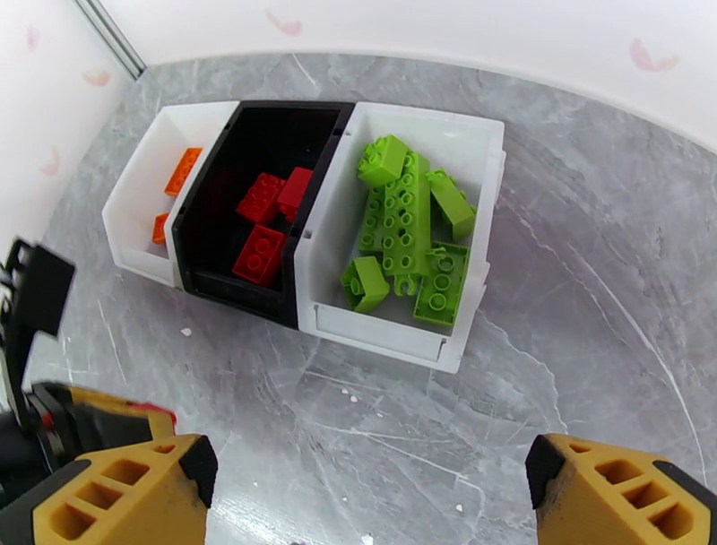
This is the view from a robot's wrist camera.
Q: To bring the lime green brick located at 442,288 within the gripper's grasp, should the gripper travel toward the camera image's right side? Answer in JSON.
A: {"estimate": "yes"}
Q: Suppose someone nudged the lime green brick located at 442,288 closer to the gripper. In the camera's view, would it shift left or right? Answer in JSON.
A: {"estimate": "left"}
